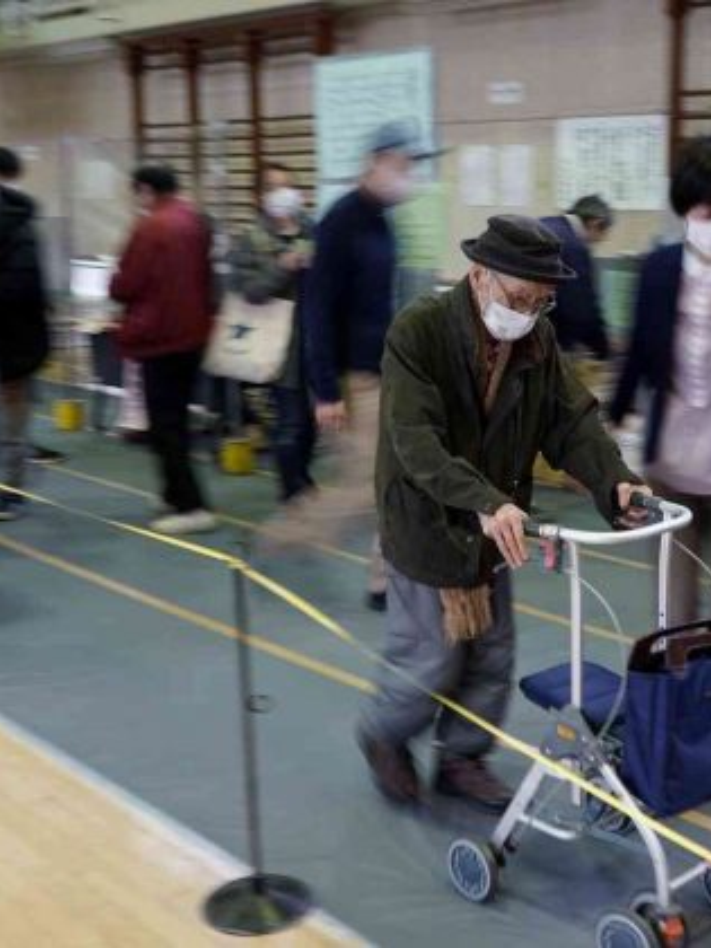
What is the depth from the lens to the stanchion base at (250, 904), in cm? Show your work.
Opposite edges: (203, 919), (312, 891)
Real span parallel to the image plane ~ 22.2 cm
Span in pixels = sqrt((312 - 203)**2 + (919 - 891)**2) = 113 px
Focal length ~ 1310 px
Distance = focal length * real span / span in pixels = 1310 * 22.2 / 113 = 257.4 cm
